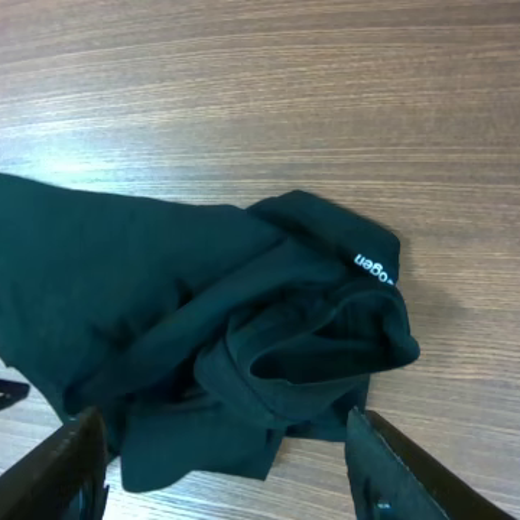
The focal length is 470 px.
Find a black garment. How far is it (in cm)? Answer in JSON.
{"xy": [207, 318], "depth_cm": 34.7}
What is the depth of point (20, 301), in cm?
45.2
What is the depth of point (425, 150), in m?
0.354
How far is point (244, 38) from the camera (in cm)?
40.9
